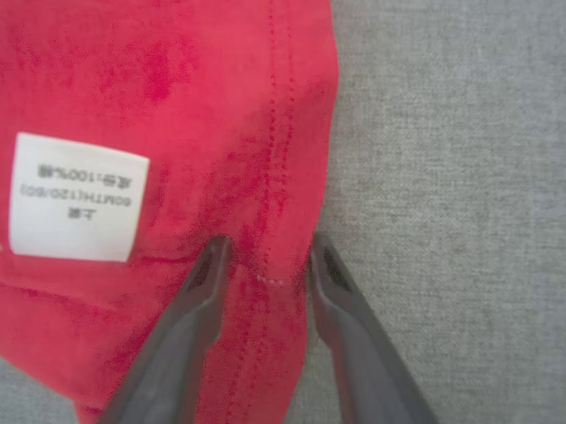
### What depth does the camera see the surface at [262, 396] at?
4 inches

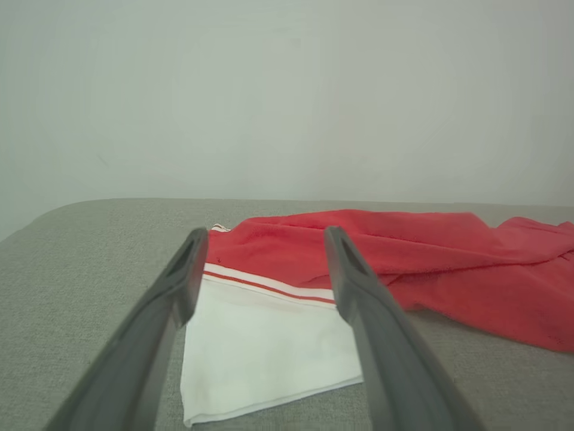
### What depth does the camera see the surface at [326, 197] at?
26 inches

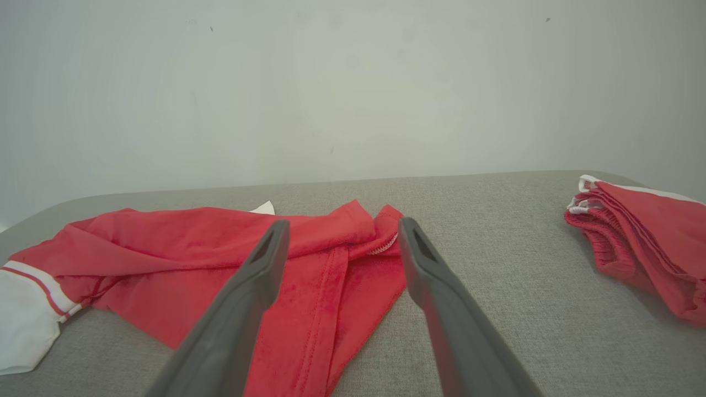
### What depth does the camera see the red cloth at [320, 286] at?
8 inches

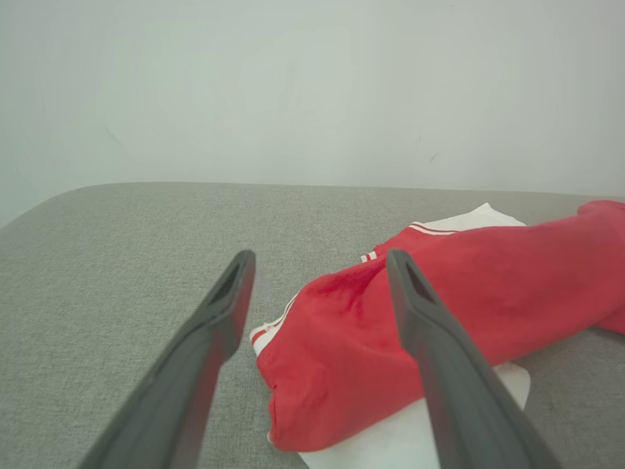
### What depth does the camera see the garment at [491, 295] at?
8 inches

